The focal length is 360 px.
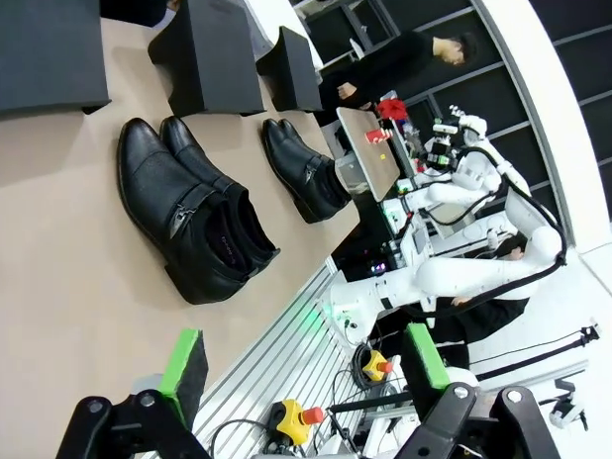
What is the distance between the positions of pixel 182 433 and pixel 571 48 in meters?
5.118

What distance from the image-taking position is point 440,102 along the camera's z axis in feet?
14.733

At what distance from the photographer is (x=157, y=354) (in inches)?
15.29

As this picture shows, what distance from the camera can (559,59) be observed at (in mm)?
3341

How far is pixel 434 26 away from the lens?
4.029 m

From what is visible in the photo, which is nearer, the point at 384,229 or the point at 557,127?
the point at 384,229

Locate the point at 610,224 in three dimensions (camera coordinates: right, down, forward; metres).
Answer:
(4.204, -0.099, 3.683)

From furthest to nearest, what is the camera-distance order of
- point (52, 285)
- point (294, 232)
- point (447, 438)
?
point (294, 232) > point (52, 285) > point (447, 438)

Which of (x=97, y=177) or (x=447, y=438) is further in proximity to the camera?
(x=97, y=177)

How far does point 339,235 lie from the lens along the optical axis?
100.9 cm

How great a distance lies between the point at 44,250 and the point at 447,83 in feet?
16.383

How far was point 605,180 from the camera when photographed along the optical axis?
355.0 centimetres

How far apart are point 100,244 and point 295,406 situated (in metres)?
0.530

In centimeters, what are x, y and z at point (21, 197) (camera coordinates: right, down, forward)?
(-29.8, -3.5, 29.1)

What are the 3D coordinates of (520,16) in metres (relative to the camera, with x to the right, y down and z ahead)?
(2.675, -2.685, 3.355)

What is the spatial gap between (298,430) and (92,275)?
0.524 m

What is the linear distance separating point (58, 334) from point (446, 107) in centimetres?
504.4

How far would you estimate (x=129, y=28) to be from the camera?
511 mm

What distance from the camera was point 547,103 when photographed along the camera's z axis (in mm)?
3621

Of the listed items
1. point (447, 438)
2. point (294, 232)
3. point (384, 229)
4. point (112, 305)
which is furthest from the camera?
point (384, 229)

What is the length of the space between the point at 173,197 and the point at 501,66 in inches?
192.57

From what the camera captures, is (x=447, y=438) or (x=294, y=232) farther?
(x=294, y=232)

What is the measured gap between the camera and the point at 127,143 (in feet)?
1.367
